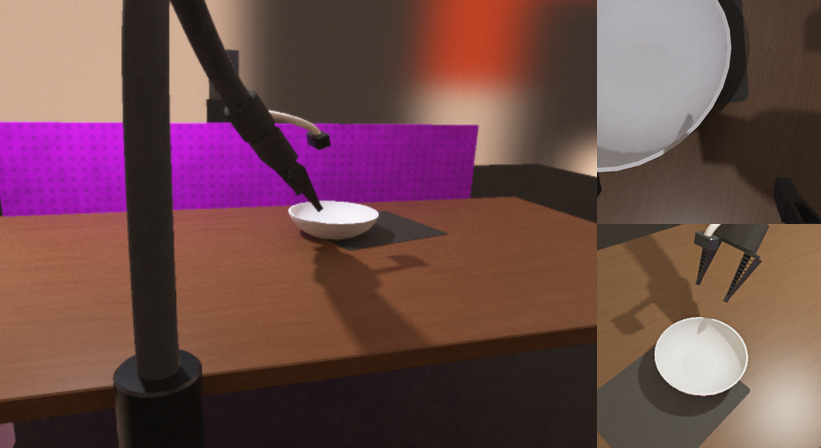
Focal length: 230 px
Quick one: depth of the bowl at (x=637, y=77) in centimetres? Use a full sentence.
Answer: The bowl at (x=637, y=77) sits 23.3 centimetres from the camera.
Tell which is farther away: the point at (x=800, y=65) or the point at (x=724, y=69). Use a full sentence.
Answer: Of the point at (x=800, y=65) and the point at (x=724, y=69), the more remote from the camera is the point at (x=800, y=65).
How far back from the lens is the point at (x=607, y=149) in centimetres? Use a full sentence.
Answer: From where the picture was taken, the point at (x=607, y=149) is about 19.5 centimetres away.
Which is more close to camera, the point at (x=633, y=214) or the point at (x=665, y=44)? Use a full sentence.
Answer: Of the point at (x=633, y=214) and the point at (x=665, y=44), the one in front from the camera's view is the point at (x=633, y=214).
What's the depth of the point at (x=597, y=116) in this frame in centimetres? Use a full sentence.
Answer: The point at (x=597, y=116) appears at a camera distance of 22.4 centimetres.
